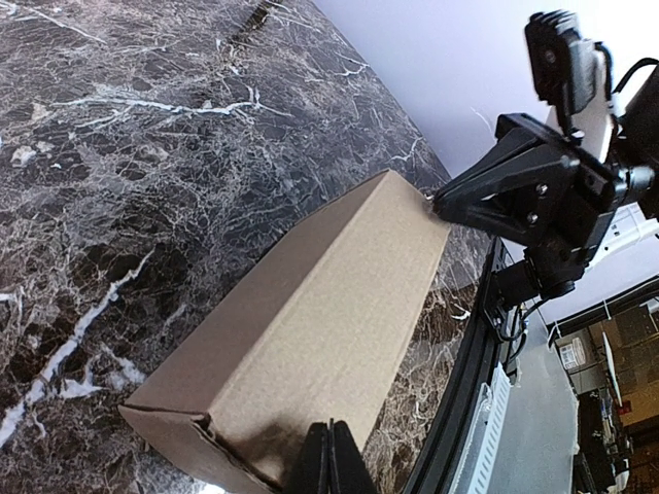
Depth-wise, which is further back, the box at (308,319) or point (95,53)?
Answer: point (95,53)
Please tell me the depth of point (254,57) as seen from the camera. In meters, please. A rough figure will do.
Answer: about 0.35 meters
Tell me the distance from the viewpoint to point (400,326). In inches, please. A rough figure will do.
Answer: about 6 inches
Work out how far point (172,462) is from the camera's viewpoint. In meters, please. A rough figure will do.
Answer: about 0.14 meters
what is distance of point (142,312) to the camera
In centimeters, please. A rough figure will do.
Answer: about 17 centimeters
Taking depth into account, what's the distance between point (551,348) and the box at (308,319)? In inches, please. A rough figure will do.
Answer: about 31 inches
